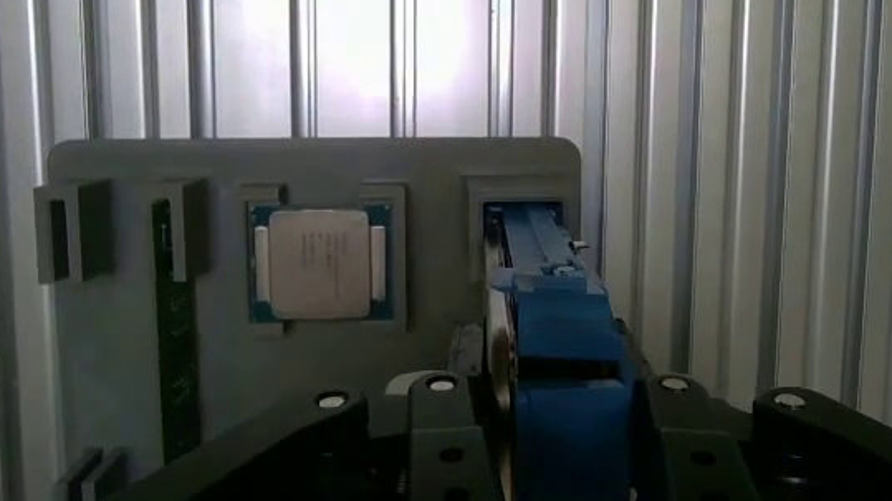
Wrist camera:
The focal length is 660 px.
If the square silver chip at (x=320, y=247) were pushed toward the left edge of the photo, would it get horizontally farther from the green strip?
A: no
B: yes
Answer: A
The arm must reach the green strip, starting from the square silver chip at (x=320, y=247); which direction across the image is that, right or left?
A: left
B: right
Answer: A
